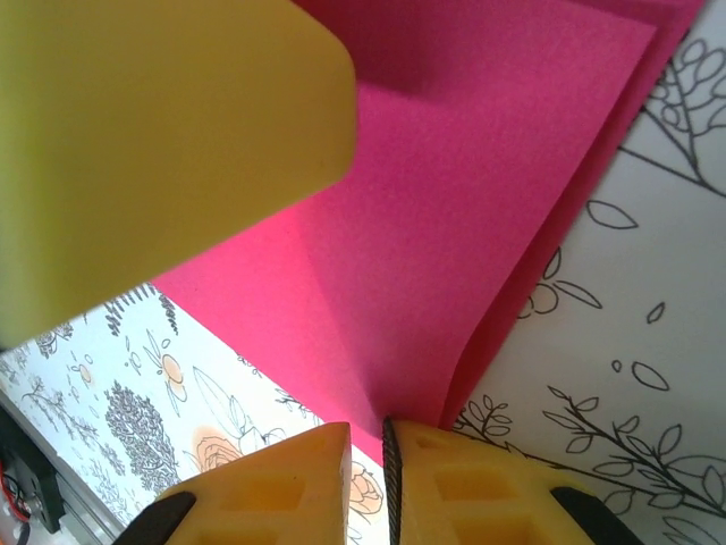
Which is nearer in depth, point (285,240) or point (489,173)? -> Point (489,173).
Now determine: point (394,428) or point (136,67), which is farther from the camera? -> Point (394,428).
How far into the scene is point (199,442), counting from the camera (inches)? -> 6.0 inches.
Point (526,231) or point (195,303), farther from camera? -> Point (195,303).
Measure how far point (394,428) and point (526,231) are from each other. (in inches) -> 1.7 inches.
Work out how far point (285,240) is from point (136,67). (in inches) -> 2.4 inches.
